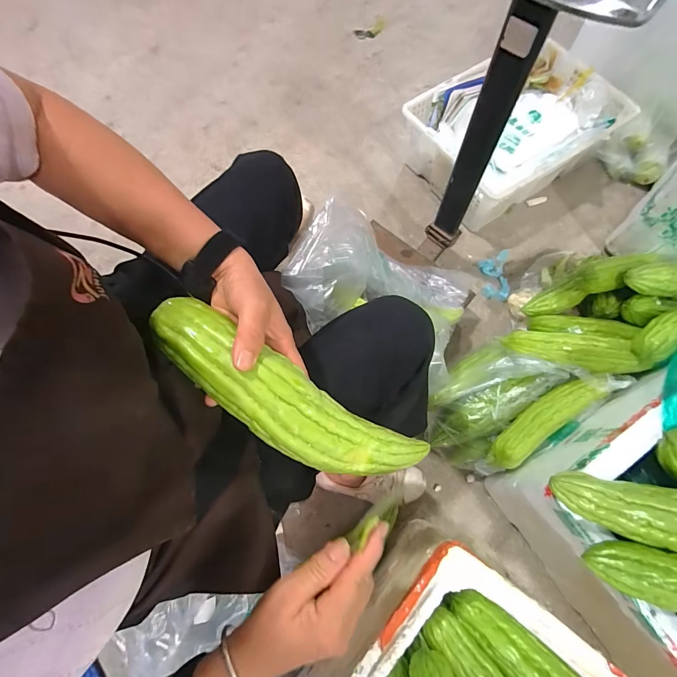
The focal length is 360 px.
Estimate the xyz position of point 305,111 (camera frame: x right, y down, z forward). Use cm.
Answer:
(-10.6, -72.2, 113.9)

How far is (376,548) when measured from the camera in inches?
11.44

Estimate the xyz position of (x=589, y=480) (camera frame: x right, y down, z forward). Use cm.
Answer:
(30.6, 17.3, 43.7)

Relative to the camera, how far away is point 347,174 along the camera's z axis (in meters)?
1.065

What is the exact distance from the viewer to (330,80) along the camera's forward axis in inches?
46.43

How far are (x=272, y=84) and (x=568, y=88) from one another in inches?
35.69

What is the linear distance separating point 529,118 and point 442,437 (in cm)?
90.9

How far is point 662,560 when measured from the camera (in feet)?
1.338

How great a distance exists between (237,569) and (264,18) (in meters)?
1.754

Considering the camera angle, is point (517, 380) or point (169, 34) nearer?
point (517, 380)

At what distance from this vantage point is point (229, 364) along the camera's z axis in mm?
287

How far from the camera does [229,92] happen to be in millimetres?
1176

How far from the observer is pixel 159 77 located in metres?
1.234

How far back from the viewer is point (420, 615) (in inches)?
16.98

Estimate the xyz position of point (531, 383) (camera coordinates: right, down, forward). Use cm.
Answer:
(37.2, 8.6, 69.1)

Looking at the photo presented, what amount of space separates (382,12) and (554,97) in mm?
759

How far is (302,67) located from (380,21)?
1.096ft

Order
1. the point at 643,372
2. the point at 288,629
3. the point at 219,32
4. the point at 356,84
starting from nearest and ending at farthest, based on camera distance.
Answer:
the point at 288,629
the point at 643,372
the point at 356,84
the point at 219,32

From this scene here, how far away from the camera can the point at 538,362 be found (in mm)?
659

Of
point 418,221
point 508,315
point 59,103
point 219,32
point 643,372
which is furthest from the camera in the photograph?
point 219,32

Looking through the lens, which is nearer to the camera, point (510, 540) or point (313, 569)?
point (313, 569)

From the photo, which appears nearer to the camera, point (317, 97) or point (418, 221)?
point (418, 221)

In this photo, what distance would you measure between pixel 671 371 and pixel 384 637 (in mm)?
567
